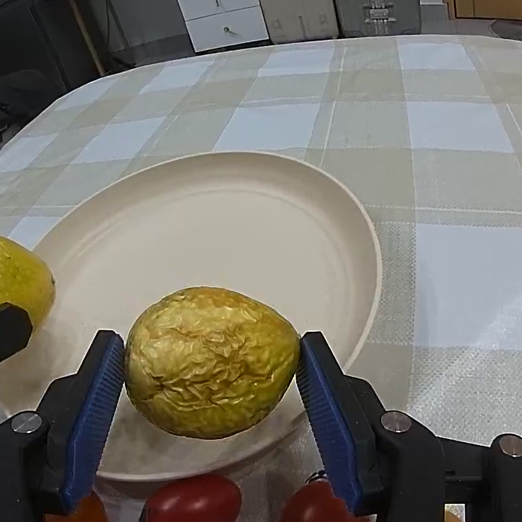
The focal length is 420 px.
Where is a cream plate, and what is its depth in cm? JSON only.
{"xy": [266, 227], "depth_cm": 23.9}
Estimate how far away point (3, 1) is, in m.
1.751
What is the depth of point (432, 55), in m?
0.375
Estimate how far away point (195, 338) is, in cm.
10.7
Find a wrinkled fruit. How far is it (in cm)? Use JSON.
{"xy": [210, 358], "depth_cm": 10.5}
